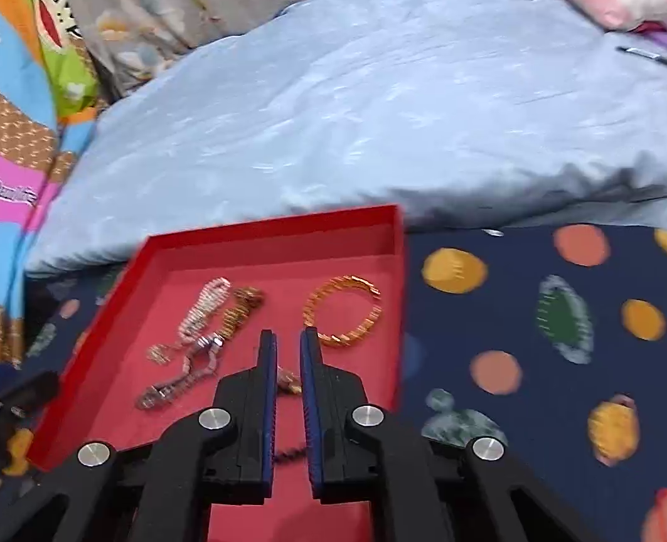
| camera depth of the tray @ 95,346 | 27 cm |
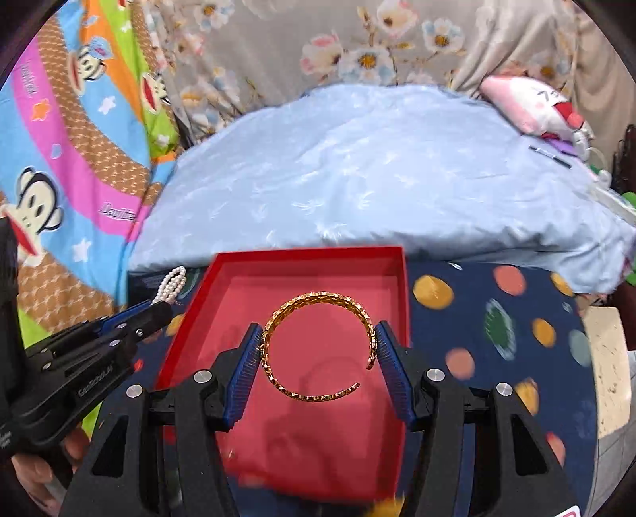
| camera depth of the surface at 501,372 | 18 cm |
